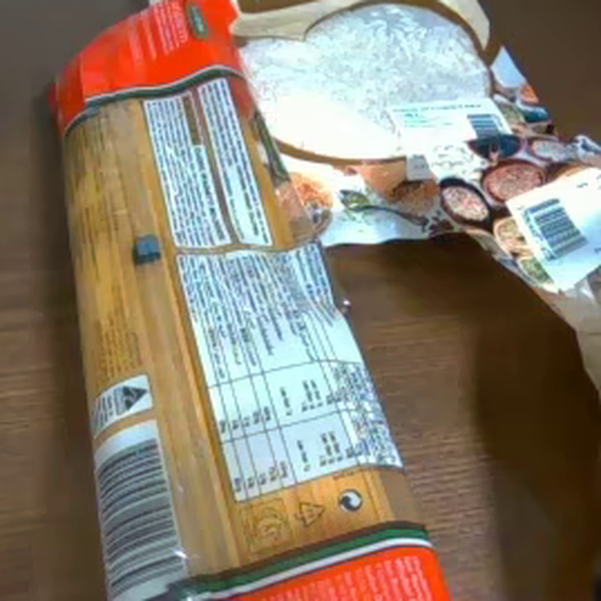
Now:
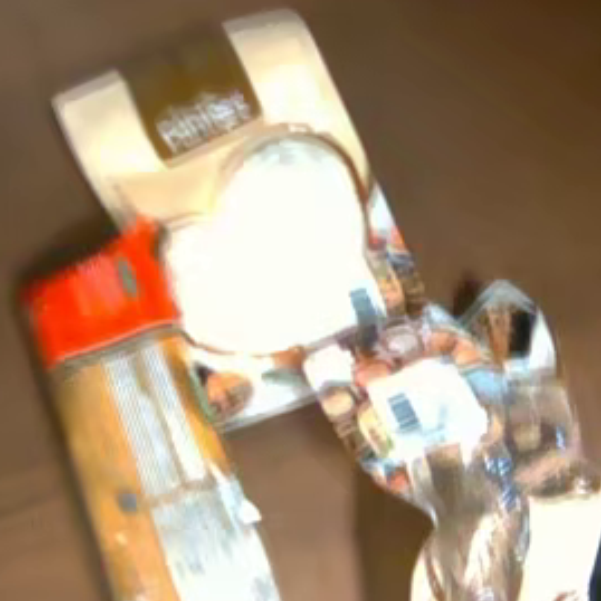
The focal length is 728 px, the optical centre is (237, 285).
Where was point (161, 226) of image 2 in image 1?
[239, 39]
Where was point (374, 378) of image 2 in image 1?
[514, 190]
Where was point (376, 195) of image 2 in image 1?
[503, 58]
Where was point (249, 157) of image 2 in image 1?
[349, 15]
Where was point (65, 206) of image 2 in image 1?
hidden
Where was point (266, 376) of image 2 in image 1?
[351, 200]
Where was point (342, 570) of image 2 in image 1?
[456, 468]
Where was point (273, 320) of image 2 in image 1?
[373, 134]
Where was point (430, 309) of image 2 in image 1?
[583, 139]
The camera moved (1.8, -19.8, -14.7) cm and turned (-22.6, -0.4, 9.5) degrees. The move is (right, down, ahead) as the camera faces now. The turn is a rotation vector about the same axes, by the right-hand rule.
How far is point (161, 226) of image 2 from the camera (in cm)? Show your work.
In image 1: (239, 39)
Lens distortion: small
Without the rotation = (239, 39) rotated by (22.6, 0.4, -9.5) degrees = (166, -348)
Disparity in y = -348 - 226 = -574 px
Pixels from centre = -348 - 285 = -633 px
Depth = (focal length · move down - pixels from centre · move ahead) / disparity = (728 · (-19.8) - (-633) · (-14.7)) / (-574) = (-14414.4 - 9305.1) / (-574) = -23719.5 / (-574) = 41.3 cm
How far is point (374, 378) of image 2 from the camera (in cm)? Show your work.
In image 1: (514, 190)
Lens distortion: small
Without the rotation = (514, 190) rotated by (22.6, 0.4, -9.5) degrees = (516, -192)
Disparity in y = -192 - 378 = -570 px
Pixels from centre = -192 - 285 = -477 px
Depth = (focal length · move down - pixels from centre · move ahead) / disparity = (728 · (-19.8) - (-477) · (-14.7)) / (-570) = (-14414.4 - 7011.9) / (-570) = -21426.3 / (-570) = 37.6 cm
